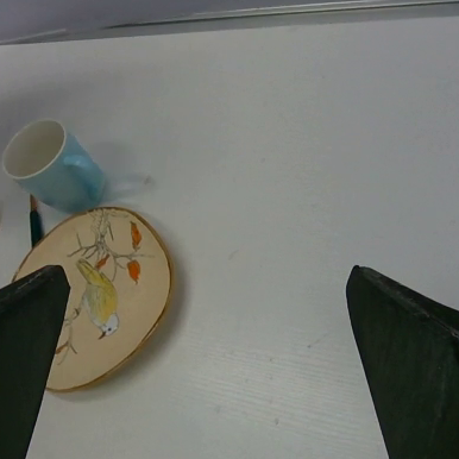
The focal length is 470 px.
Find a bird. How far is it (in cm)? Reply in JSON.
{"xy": [101, 297], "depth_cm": 49.4}
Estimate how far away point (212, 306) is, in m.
0.45
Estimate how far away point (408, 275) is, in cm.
40.1
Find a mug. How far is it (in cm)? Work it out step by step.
Position in the image: (69, 187)
Edges: (18, 132), (92, 206)
Span in the image = √((92 - 18)² + (206 - 132)²) = 105 px
True span ≈ 11.9 cm
Depth = focal length · true span / span in the image = 470 · 11.9 / 105 = 53.3 cm
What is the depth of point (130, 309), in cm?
47.5
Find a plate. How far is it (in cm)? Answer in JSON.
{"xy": [111, 253], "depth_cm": 52.0}
